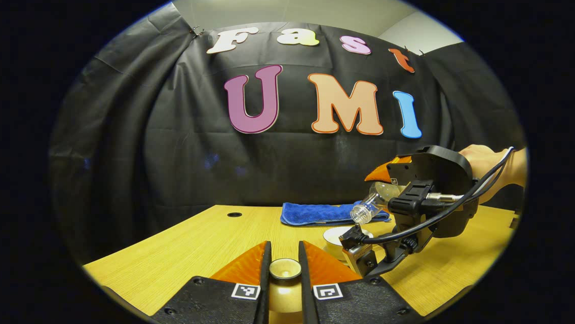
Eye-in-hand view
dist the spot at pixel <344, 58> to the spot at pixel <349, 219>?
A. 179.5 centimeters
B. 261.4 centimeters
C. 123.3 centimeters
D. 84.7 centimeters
D.
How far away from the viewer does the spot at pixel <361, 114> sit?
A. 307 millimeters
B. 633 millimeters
B.
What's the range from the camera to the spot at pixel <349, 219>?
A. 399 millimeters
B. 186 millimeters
A.
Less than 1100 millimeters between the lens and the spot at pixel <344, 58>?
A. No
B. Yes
B.
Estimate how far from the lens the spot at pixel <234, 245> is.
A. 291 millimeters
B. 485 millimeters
A.
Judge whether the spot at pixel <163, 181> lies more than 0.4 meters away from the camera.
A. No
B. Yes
B.
